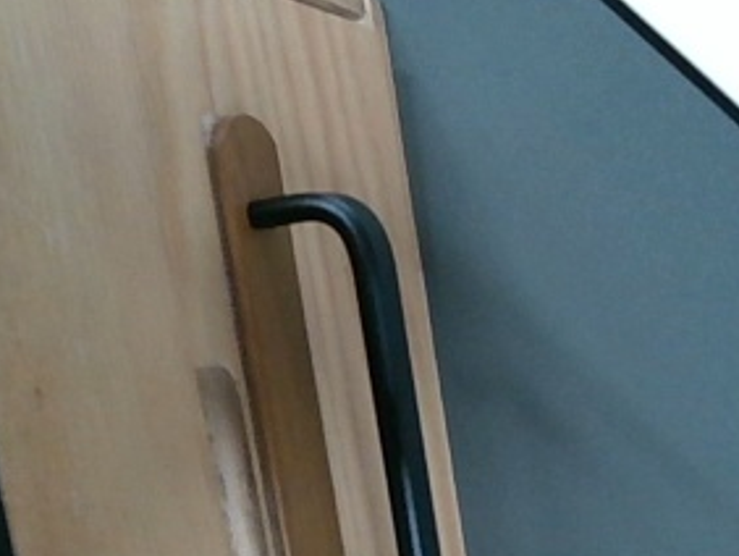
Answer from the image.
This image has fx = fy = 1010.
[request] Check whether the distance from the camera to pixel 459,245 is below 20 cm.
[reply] Nope
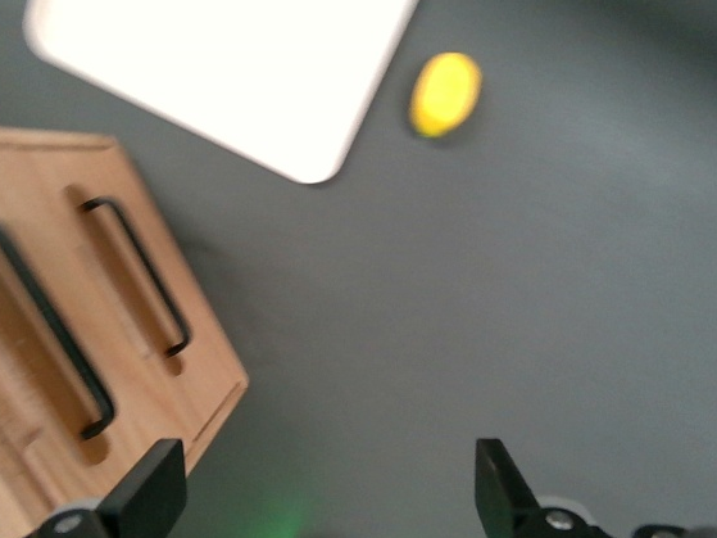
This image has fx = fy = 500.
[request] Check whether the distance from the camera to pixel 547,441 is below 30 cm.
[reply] Nope
